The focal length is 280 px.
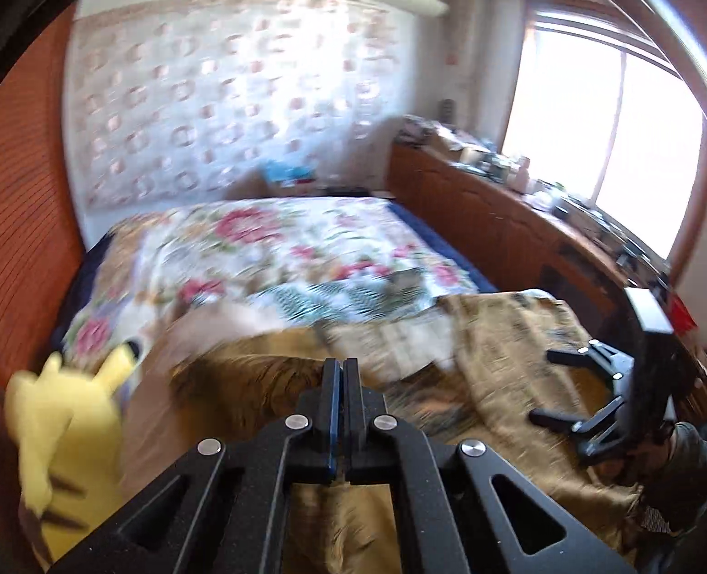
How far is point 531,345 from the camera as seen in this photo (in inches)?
13.67

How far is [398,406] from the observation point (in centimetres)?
25.4

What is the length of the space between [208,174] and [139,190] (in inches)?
19.80

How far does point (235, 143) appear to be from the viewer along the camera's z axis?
60.69 inches

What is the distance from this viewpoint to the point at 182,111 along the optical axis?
122.6cm

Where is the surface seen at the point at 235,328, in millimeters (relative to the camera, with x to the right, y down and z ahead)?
(-115, 40, 256)

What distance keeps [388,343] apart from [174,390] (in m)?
0.231

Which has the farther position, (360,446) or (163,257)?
(163,257)

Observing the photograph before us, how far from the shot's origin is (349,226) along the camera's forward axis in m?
1.155

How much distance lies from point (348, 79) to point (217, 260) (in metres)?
1.565

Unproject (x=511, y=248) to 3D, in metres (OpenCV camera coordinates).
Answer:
(0.848, -0.213, 1.332)

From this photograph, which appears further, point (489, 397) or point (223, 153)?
point (223, 153)

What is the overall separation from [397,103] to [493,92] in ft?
2.439

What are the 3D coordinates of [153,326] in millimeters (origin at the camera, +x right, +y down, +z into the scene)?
(-480, 90, 548)

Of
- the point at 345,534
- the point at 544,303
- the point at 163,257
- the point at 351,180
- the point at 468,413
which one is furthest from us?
the point at 351,180

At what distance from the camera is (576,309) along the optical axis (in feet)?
3.401

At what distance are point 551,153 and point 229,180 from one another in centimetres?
214.8

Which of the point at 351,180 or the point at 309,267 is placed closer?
the point at 309,267

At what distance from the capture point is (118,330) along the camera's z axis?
46.1cm

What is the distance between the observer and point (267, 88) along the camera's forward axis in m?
1.394

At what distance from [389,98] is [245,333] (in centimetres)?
211.2

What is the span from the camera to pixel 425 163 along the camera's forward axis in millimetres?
1787

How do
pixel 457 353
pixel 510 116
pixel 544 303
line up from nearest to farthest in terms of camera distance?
pixel 457 353 → pixel 544 303 → pixel 510 116
